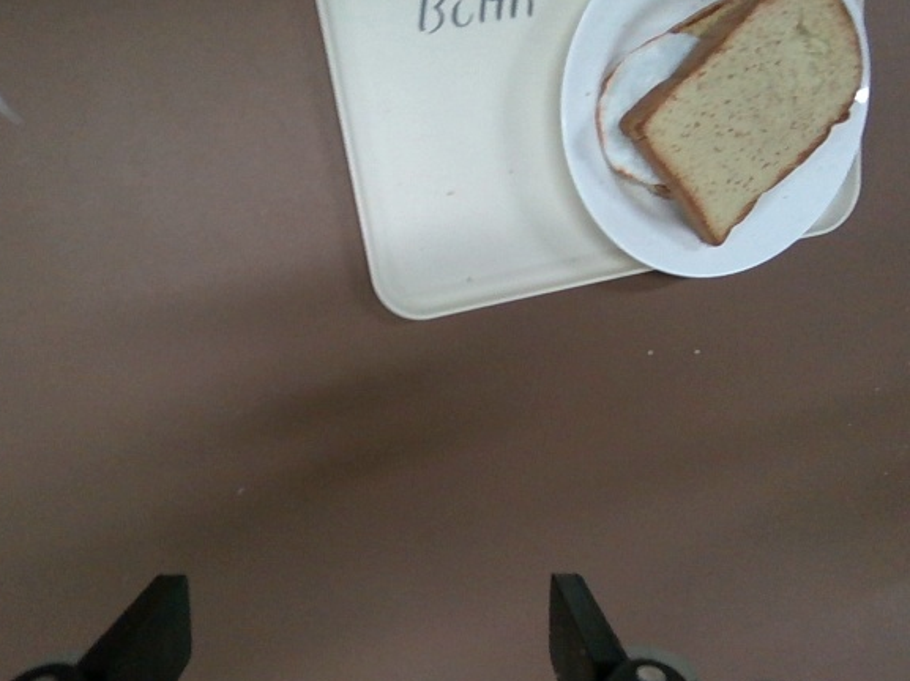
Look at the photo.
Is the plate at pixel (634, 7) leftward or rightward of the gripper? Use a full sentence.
Relative to my fingers, the plate at pixel (634, 7) is on my right.
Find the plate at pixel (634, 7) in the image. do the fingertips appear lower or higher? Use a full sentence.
The fingertips are lower in the image.
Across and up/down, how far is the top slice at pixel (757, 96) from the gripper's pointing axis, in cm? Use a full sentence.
Aligning the claw with the top slice at pixel (757, 96) in the tool frame takes 23.0 centimeters right and 20.7 centimeters up.
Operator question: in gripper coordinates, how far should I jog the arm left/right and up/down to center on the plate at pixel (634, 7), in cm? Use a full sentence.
The alignment correction needed for the plate at pixel (634, 7) in the end effector's frame is 15.7 centimeters right and 27.1 centimeters up.
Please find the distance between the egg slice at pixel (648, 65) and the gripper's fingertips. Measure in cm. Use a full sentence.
The egg slice at pixel (648, 65) sits 38.7 centimeters from the gripper's fingertips.
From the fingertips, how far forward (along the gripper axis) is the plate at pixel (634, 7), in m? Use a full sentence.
Only counting the approach direction, the plate at pixel (634, 7) is forward of the fingertip plane by 0.259 meters.
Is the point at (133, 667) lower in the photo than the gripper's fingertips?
Yes.
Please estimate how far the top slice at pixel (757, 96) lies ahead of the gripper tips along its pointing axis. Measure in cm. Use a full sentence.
The along-axis distance from the fingertips to the top slice at pixel (757, 96) works out to 23.9 centimeters.
